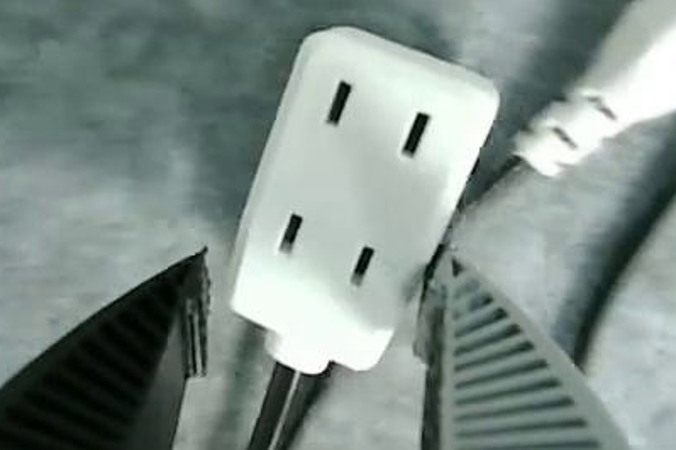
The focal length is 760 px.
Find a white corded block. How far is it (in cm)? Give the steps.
Pixel: (382, 124)
Opposite edges: (292, 367), (409, 50)
Apparent size = sqrt((409 - 292)**2 + (367 - 50)**2) = 338 px
Physical size ~ 5.8 cm
Depth = focal length * physical size / apparent size = 760 * 5.8 / 338 = 13.0 cm
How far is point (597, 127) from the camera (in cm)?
12.8
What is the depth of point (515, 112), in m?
0.138
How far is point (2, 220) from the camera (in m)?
0.154
